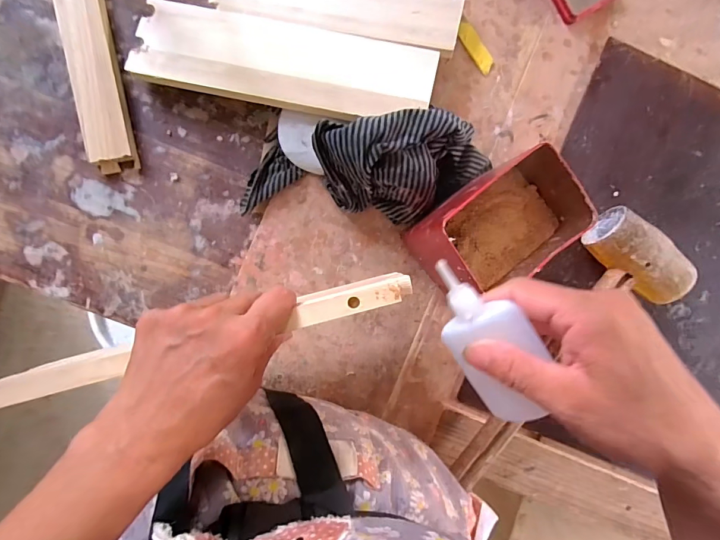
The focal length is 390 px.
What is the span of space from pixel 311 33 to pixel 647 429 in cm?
44.3

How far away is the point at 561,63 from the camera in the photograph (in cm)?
43.8

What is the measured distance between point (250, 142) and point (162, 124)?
0.099 m

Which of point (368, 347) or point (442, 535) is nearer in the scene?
point (442, 535)

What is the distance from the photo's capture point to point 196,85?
16.26 inches

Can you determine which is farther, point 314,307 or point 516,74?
point 516,74

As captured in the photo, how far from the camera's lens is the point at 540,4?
43.4cm

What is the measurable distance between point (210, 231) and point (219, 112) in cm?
13.8

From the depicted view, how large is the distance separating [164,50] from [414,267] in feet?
1.177

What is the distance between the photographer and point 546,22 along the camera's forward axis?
1.428 feet

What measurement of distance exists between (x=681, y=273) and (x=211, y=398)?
44.9 cm

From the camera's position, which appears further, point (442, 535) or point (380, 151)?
point (380, 151)

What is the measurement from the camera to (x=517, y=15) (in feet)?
1.426

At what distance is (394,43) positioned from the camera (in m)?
0.412

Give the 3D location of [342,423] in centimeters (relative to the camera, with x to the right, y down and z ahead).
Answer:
(-1.6, 13.9, 35.5)

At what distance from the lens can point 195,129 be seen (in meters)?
0.446

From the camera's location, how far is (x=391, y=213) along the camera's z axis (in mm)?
412

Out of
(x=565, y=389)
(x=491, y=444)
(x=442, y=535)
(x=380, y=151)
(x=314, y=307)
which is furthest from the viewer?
(x=491, y=444)

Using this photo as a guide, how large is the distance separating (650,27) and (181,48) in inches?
20.89

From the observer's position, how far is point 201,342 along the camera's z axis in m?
0.222

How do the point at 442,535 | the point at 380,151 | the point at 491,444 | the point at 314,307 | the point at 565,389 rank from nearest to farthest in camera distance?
the point at 565,389 → the point at 442,535 → the point at 314,307 → the point at 380,151 → the point at 491,444

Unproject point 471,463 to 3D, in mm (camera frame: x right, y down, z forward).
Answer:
(117, 202, 405)

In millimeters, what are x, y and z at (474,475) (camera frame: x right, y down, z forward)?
(120, 215, 408)
